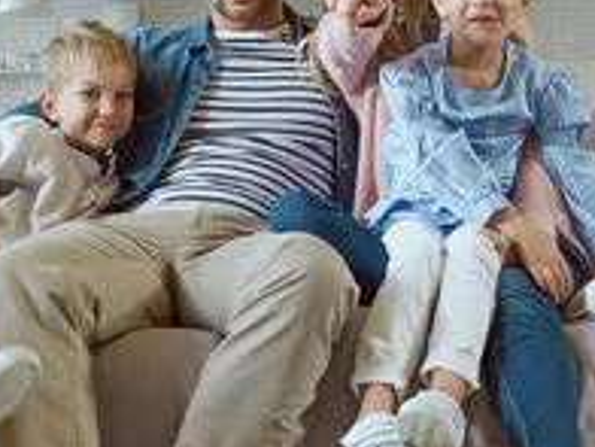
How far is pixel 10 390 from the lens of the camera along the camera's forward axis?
4.07ft

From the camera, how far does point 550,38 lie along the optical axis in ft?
11.3

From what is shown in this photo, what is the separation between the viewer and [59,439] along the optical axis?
4.38 ft

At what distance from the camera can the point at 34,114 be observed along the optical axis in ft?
5.94

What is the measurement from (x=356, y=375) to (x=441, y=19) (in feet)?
2.15

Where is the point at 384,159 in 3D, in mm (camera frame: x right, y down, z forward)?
(117, -87, 1770)

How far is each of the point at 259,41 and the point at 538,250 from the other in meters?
0.55

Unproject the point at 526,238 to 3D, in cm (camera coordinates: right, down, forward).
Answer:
(28, 2, 160)

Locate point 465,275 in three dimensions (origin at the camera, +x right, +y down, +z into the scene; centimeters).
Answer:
(19, 6, 148)

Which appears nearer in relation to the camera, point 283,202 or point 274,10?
point 283,202

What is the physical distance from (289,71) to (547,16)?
60.1 inches

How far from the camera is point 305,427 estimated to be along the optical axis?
141 centimetres

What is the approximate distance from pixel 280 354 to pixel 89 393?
22cm

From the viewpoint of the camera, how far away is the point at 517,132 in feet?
5.90

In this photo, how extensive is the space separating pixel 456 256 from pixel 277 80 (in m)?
0.47

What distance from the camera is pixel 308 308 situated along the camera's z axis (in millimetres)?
1392

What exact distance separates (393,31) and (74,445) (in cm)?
79

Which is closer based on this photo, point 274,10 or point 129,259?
point 129,259

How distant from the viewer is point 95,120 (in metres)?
1.76

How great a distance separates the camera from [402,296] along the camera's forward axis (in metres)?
1.47
